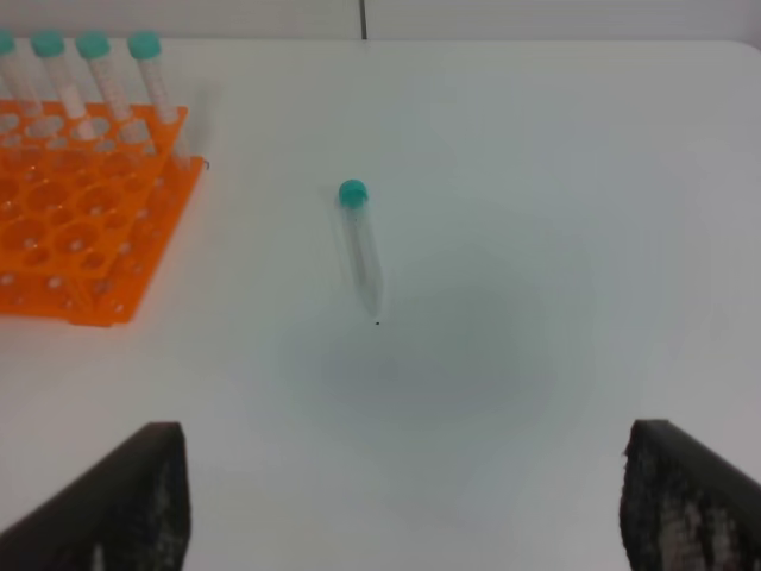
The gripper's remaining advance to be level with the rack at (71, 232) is 35 centimeters.
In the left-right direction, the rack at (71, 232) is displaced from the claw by 19 centimeters to the left.
